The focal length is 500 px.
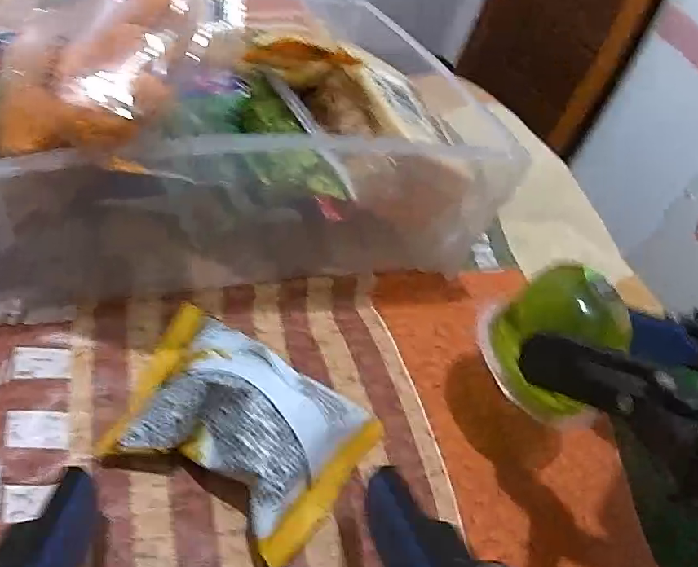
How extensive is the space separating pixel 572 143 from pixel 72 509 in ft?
4.712

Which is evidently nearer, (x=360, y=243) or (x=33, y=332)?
(x=33, y=332)

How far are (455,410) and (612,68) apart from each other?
126.9 cm

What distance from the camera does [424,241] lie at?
233 millimetres

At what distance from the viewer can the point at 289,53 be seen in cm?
19.6

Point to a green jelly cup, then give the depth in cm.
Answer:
(559, 314), 15.1 cm

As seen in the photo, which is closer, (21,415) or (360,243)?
(21,415)

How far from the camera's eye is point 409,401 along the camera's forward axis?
186 millimetres

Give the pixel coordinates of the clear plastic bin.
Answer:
(217, 155)

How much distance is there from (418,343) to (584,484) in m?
0.096

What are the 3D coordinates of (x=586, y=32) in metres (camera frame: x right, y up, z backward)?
(0.973, 0.981, -1.621)

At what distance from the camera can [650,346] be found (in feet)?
0.578

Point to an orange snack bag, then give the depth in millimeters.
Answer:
(78, 90), 112 millimeters

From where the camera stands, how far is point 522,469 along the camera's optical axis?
181mm

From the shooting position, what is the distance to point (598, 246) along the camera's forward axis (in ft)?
1.119

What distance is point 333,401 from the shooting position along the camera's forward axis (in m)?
0.147

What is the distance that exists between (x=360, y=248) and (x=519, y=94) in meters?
2.073

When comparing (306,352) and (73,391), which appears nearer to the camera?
(73,391)

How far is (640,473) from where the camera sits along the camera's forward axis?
0.660 feet

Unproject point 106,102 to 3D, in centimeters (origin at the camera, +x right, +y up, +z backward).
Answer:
(-6.0, 5.0, -11.4)
